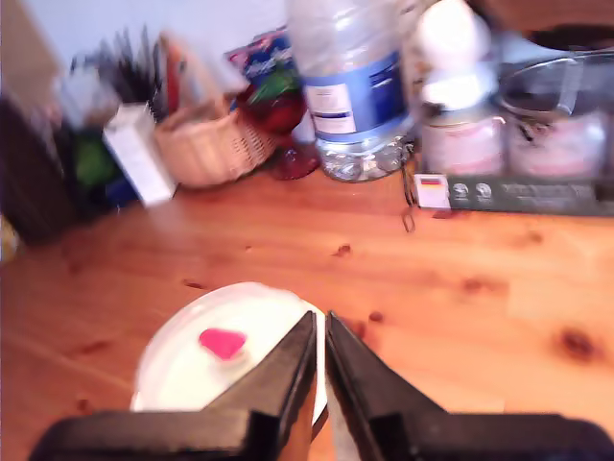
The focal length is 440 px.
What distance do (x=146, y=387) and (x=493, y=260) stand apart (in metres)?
0.389

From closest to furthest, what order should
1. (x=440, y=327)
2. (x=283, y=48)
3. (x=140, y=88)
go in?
(x=440, y=327) < (x=283, y=48) < (x=140, y=88)

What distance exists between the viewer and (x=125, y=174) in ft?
2.748

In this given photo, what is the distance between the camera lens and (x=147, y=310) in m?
0.564

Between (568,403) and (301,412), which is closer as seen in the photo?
(301,412)

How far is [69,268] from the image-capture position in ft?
2.317

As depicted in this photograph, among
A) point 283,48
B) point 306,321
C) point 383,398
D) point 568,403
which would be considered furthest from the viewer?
point 283,48

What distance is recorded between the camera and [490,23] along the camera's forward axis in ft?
1.585

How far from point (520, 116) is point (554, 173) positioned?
75 millimetres

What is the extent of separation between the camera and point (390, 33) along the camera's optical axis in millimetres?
592

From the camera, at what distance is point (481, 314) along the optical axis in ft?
1.405

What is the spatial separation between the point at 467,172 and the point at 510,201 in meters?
0.062

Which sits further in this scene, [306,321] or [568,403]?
[568,403]

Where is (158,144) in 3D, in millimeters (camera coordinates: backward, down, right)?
(-787, -155, -277)

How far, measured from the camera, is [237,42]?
84.5 cm

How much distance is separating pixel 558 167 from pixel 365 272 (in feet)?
0.798

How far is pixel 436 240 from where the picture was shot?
0.537 meters

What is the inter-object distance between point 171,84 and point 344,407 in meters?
0.892

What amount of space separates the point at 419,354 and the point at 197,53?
76.2cm

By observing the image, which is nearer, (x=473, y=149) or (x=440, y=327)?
(x=440, y=327)

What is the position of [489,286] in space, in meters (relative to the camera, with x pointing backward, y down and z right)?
(-0.455, 0.058, 0.184)

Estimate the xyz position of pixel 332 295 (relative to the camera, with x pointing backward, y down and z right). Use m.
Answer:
(-0.505, 0.075, 0.023)

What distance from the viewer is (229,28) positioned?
83.4cm
